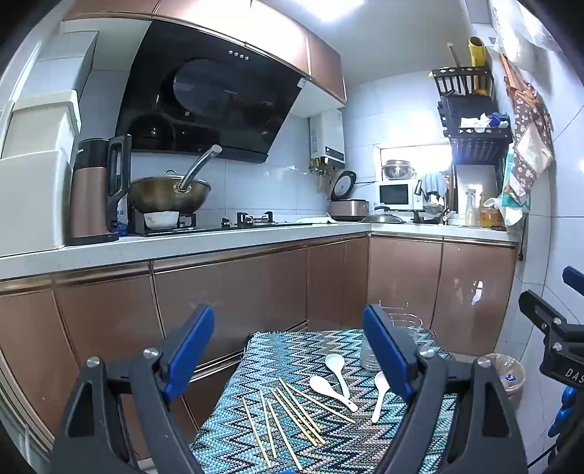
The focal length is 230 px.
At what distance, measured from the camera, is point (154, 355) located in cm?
7.6

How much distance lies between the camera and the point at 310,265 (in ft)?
2.915

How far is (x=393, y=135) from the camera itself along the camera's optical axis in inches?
63.34

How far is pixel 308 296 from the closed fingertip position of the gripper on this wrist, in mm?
790

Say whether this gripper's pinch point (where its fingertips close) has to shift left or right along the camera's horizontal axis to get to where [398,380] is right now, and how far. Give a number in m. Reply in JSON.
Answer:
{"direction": "right", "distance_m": 0.046}

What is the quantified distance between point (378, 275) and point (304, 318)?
2.056 feet

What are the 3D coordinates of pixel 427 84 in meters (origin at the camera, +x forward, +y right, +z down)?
(1.274, 1.193, -1.394)

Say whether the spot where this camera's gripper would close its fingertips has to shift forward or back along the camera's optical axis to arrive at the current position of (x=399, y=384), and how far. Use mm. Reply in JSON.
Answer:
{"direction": "back", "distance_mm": 59}

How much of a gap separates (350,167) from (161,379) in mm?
2092

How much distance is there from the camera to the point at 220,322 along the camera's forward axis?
60.6 cm

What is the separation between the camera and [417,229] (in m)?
1.085

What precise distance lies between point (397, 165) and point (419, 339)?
147.2cm

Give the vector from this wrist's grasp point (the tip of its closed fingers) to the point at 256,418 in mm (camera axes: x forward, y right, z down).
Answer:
(215, -66, 310)

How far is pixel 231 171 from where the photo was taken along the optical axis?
1.230 metres

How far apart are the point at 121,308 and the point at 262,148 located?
114.4cm

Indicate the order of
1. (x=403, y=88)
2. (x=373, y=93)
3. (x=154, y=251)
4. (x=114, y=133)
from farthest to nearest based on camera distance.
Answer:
(x=373, y=93), (x=403, y=88), (x=114, y=133), (x=154, y=251)

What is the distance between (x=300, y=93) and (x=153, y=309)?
55.85 inches

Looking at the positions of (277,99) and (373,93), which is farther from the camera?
(373,93)

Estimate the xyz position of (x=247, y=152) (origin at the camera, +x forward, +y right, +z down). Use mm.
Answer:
(1212, -243, -541)

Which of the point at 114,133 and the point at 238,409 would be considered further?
the point at 114,133

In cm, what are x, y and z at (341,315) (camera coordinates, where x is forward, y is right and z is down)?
(112.3, 27.5, 36.9)

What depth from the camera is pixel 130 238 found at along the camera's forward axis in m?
0.485

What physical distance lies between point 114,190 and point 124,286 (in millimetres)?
225

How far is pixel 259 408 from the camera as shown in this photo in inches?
14.72

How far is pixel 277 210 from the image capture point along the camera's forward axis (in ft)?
4.981

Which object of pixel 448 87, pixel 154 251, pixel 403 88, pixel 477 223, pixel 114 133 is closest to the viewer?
pixel 154 251

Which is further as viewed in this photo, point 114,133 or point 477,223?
point 477,223
